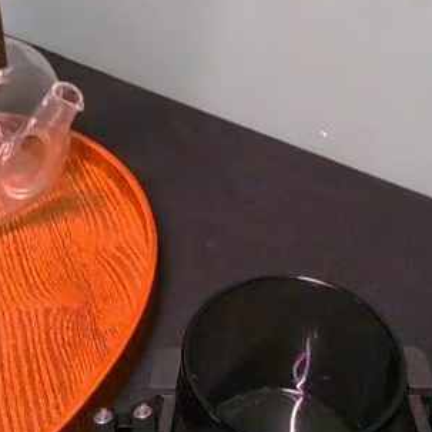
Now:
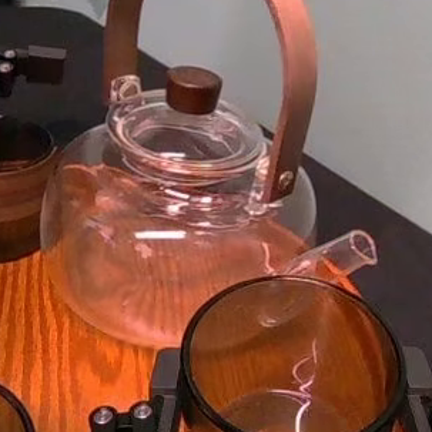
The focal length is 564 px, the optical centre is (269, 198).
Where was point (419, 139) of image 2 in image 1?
[191, 31]
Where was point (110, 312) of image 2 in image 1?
out of view
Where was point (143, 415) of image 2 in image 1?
on the gripper
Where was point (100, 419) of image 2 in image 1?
on the gripper
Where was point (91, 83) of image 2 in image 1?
out of view
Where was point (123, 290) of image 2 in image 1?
out of view
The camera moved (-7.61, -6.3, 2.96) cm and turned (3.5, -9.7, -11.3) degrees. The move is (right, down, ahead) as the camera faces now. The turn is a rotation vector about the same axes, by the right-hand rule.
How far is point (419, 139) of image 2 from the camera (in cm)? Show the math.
Same point in image 1: (191, 31)
Lens distortion: small
Corrected for the turn = (191, 31) rotated by (-3.5, 9.7, 11.3) degrees = (317, 66)
Parallax in x = 317 - 419 = -102 px
Pixels from centre = 317 - 269 = 48 px
Depth = (focal length * move right - pixels from centre * move ahead) / parallax = (564 * (-7.61) - 48 * 2.96) / (-102) = (-4292.04 - 142.08) / (-102) = -4434.12 / (-102) = 43.5 cm
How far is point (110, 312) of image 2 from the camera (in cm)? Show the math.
Same point in image 1: out of view, so can't triangulate
Depth ~ 26.4 cm
